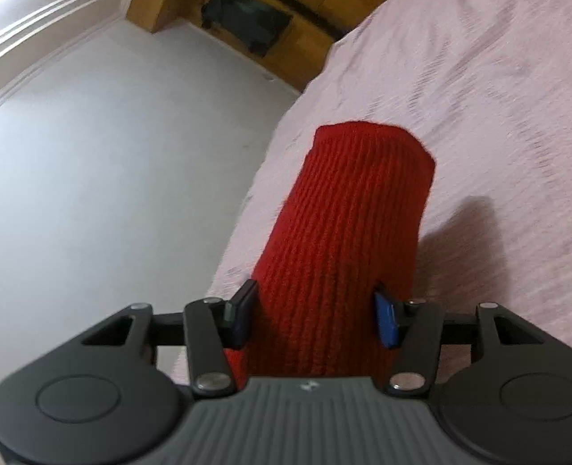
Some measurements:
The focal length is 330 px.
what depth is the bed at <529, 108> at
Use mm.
237 millimetres
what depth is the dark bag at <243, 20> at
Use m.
2.698 metres
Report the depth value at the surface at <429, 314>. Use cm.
8.7 centimetres
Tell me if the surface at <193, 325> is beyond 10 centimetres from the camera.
no
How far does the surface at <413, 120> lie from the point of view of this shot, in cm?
42.3 centimetres
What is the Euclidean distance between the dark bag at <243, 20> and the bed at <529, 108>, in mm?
3166 millimetres
